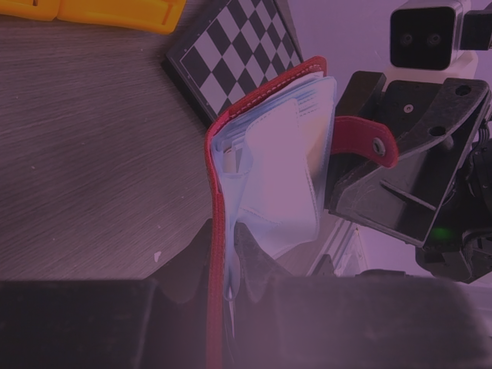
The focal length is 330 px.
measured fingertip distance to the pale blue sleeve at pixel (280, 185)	0.032 m
